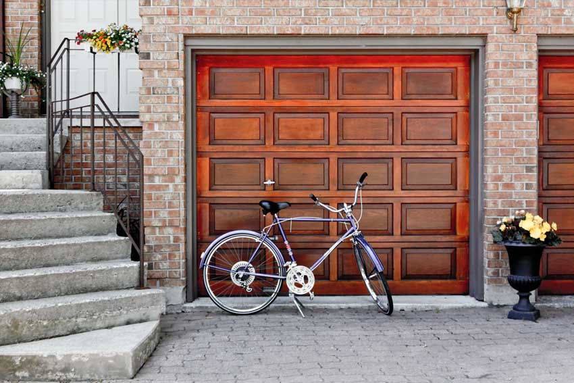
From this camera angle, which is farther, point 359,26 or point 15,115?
point 15,115

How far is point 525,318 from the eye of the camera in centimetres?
495

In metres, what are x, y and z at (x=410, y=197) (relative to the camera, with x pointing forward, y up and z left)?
(5.64, -0.06, -1.20)

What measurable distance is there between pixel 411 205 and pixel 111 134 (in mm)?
3180

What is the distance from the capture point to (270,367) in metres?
3.80

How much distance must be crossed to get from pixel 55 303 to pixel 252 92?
8.70 ft

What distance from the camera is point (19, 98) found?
6.42 metres

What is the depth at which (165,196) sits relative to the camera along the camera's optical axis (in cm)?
539

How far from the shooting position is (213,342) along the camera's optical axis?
436cm

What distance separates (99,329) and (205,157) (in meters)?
2.01

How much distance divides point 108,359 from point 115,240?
1.30m

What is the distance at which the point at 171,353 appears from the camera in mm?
4090

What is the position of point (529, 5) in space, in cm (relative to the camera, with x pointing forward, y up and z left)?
(535, 170, -222)

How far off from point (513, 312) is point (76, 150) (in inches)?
178

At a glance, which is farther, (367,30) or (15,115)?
(15,115)

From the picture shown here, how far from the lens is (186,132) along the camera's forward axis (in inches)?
214

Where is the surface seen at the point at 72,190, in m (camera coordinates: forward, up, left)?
(5.12, 0.01, 1.88)

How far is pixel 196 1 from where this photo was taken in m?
5.34

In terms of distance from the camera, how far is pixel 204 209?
562cm

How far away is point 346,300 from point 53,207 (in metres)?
2.75
